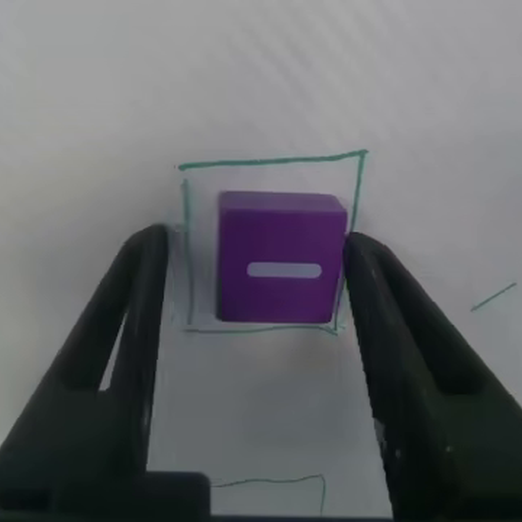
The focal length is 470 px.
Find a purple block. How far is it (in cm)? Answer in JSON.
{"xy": [282, 226], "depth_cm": 12.0}
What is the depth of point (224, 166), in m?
0.116
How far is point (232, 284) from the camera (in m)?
0.124
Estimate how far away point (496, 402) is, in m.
0.084
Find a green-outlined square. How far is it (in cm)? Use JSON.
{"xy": [358, 154], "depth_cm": 11.6}
